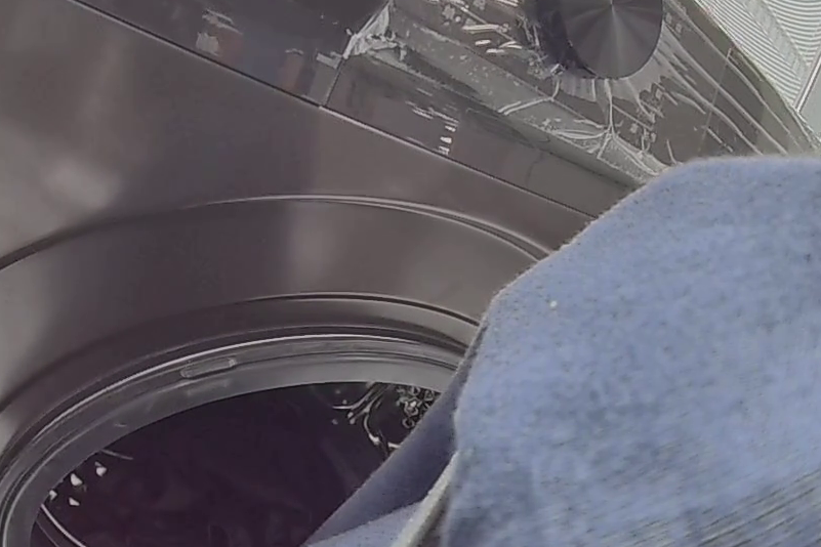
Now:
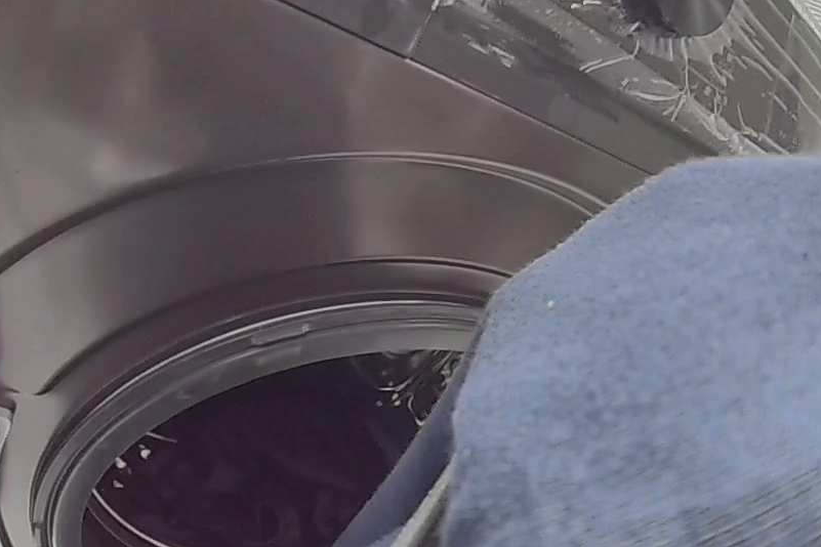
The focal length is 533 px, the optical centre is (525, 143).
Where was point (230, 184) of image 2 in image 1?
[153, 227]
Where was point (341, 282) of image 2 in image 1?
[271, 317]
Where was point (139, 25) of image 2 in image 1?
[61, 77]
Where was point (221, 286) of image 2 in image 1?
[150, 321]
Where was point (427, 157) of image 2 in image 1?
[345, 199]
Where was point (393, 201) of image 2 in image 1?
[313, 241]
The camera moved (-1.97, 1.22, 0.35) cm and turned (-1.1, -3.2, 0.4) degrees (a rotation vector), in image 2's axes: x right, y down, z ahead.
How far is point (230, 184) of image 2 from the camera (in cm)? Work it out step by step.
In image 1: (153, 227)
Lens distortion: too large to triangulate
Estimated depth ≈ 15.5 cm
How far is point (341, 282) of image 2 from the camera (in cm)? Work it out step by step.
In image 1: (271, 317)
Lens distortion: too large to triangulate
Estimated depth ≈ 19.2 cm
